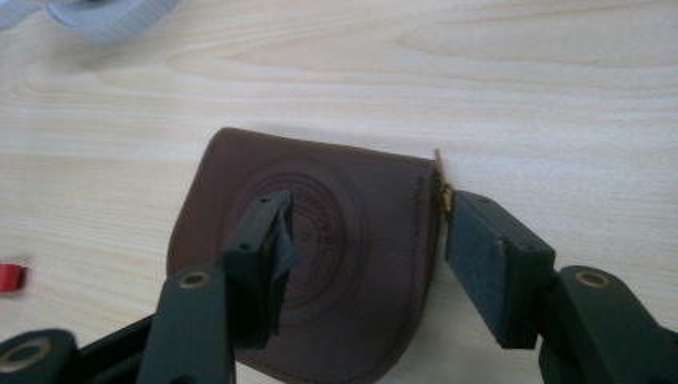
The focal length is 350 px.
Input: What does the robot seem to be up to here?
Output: Probably picking up or placing a leather pouch.
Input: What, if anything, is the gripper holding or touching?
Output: The open gripper seems to be around one edge of a brown leather pouch, but it's not clear that it is touching it.
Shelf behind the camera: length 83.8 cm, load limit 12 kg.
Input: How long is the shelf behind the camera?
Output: The shelf behind the camera is 83.8 cm long.
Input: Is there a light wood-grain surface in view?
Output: Yes, there is.
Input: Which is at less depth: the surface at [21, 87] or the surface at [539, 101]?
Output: It's the surface at [539, 101].
